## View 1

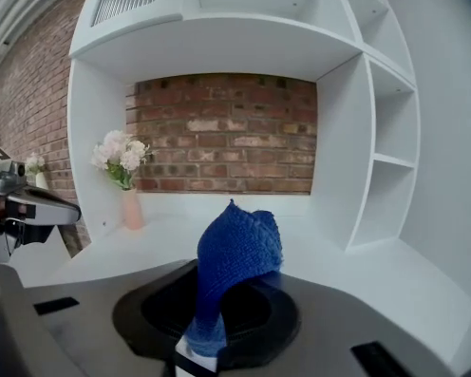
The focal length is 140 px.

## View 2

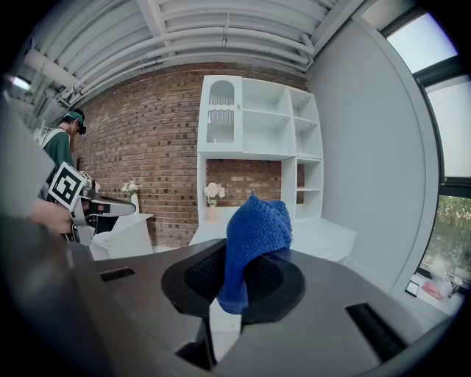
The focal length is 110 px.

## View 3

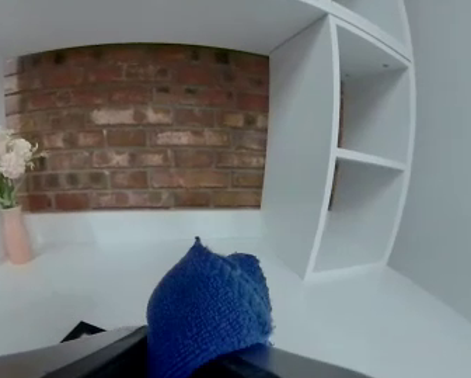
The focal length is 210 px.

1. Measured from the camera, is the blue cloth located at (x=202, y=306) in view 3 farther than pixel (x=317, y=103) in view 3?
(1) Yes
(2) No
(2) No
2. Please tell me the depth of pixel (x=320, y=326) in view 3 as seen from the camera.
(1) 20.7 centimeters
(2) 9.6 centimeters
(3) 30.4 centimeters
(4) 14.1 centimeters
(3) 30.4 centimeters
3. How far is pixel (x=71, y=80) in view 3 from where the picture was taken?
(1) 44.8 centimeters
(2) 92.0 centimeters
(1) 44.8 centimeters
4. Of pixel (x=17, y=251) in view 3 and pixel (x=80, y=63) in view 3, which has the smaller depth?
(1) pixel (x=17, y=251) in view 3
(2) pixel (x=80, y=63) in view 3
(1) pixel (x=17, y=251) in view 3
